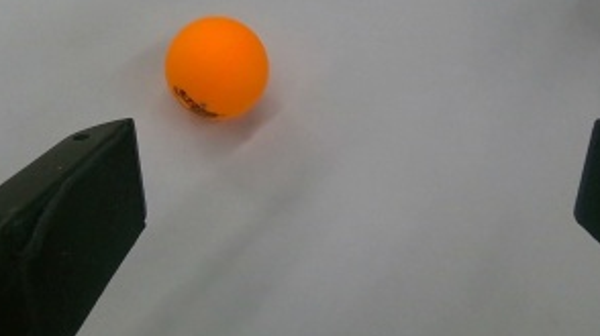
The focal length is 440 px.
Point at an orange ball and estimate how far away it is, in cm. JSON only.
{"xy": [217, 68], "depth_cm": 16.0}
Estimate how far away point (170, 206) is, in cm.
16.8
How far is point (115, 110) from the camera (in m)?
0.180
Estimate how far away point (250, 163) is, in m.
0.182
